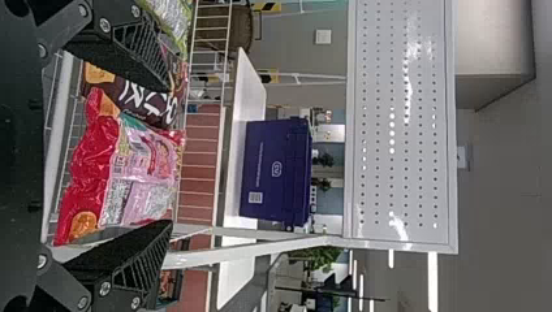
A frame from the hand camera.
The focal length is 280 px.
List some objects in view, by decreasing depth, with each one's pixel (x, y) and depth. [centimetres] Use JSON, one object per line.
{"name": "dark blue box", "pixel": [276, 178], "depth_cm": 139.1}
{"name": "white perforated metal shelf", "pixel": [401, 170], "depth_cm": 50.1}
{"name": "green snack bag", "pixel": [173, 17], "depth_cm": 48.2}
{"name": "red snack bag", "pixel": [124, 172], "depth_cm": 35.2}

